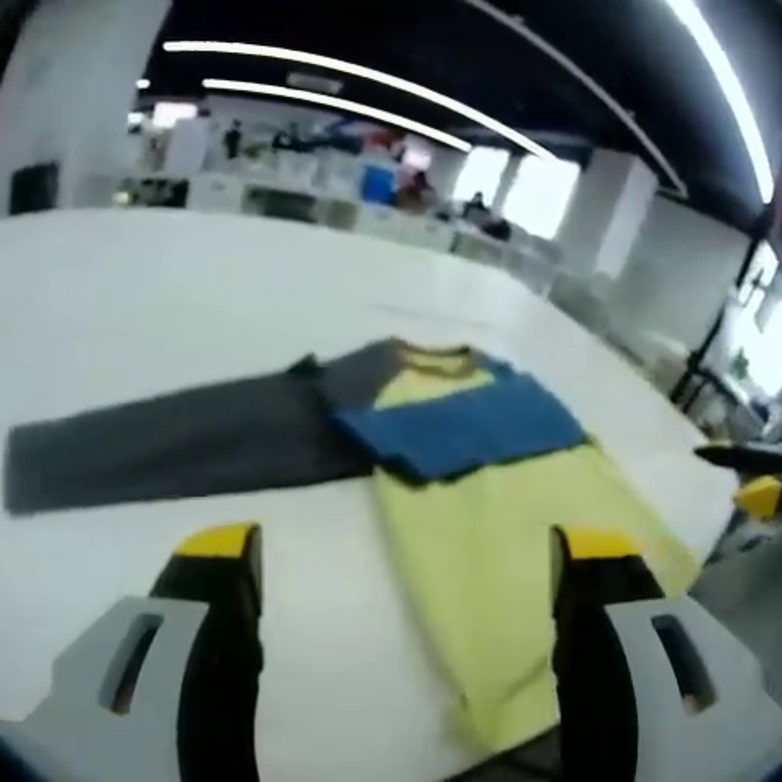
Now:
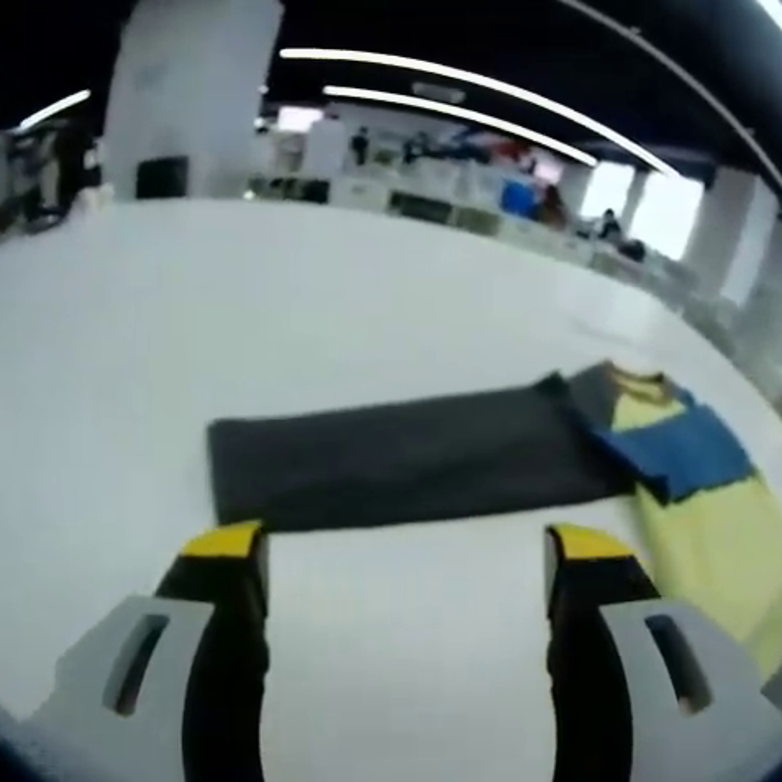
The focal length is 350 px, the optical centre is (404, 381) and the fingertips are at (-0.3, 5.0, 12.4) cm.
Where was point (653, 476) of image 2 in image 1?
[386, 456]
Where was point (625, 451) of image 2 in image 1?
[364, 431]
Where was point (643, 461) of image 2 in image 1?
[384, 440]
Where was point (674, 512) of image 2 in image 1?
[443, 490]
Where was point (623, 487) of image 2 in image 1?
[363, 468]
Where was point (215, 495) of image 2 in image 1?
[7, 491]
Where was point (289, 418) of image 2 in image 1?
[77, 416]
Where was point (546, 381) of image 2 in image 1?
[300, 364]
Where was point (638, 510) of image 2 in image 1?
[377, 492]
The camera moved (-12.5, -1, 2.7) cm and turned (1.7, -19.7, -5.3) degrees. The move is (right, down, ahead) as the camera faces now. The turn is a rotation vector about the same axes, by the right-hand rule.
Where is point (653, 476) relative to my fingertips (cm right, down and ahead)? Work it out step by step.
Same point in image 1: (386, 456)
Lens distortion: too large to triangulate
Depth: about 22.0 cm
Right of the camera: about 19.9 cm
Down from the camera: about 7.6 cm
Offset = (right, down, depth) - fingertips = (19.9, 7.6, 22.0) - (-0.3, 5.0, 12.4) = (20.2, 2.6, 9.6) cm
Would the fingertips close on that exact spot? no
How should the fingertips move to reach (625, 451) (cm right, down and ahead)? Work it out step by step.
Same point in image 1: (364, 431)
Lens distortion: too large to triangulate
Depth: about 24.9 cm
Right of the camera: about 18.7 cm
Down from the camera: about 5.9 cm
Offset = (right, down, depth) - fingertips = (18.7, 5.9, 24.9) - (-0.3, 5.0, 12.4) = (19.0, 0.9, 12.5) cm
Would the fingertips close on that exact spot? no
